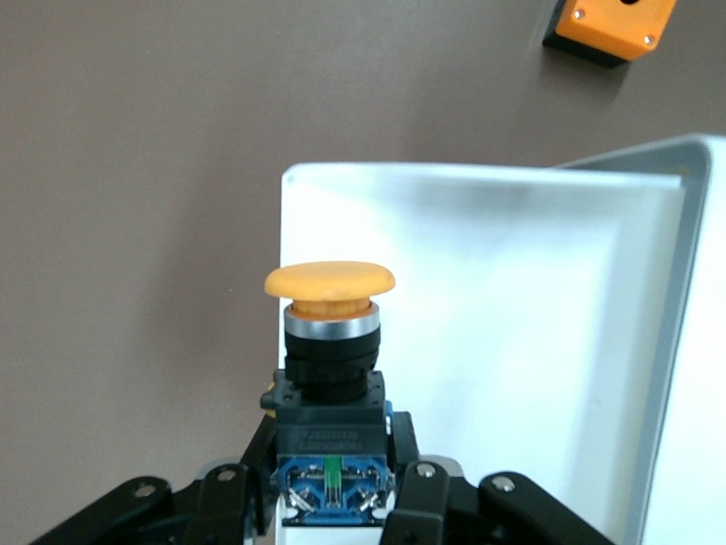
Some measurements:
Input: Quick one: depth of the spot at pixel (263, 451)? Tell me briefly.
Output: From the viewpoint of this photo, the spot at pixel (263, 451) is 13.1 centimeters away.
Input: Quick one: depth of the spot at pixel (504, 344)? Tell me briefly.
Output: From the viewpoint of this photo, the spot at pixel (504, 344) is 26.4 centimeters away.
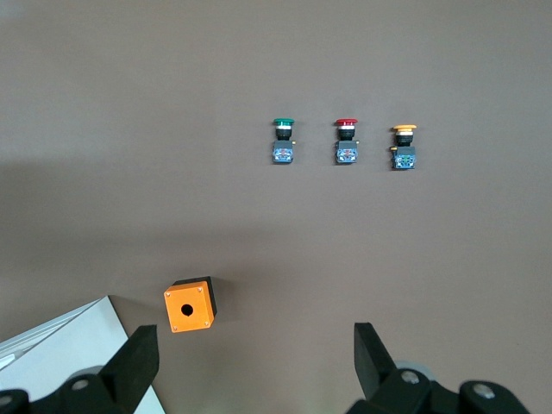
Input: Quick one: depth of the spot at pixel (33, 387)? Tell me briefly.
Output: From the viewpoint of this photo, the spot at pixel (33, 387) is 42.5 centimeters away.
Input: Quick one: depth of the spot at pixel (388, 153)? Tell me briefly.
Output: From the viewpoint of this photo, the spot at pixel (388, 153) is 62.1 centimeters away.
